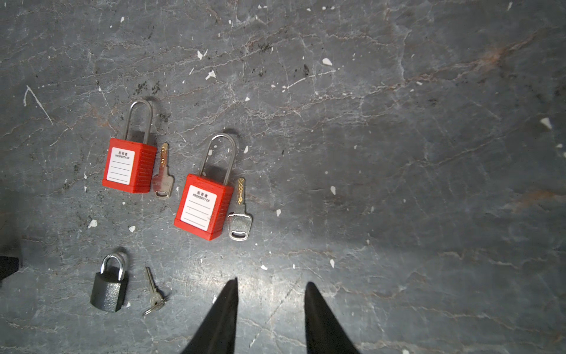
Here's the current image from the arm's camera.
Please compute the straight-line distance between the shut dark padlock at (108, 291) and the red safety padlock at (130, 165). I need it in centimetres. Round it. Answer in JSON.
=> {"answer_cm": 12}
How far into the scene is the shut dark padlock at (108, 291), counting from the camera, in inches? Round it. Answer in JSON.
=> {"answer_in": 8}
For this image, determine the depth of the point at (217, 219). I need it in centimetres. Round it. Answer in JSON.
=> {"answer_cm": 17}
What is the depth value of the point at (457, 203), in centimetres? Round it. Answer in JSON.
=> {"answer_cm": 15}
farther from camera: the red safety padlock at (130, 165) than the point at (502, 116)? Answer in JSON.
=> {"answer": true}
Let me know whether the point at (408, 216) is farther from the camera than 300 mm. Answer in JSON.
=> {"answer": false}
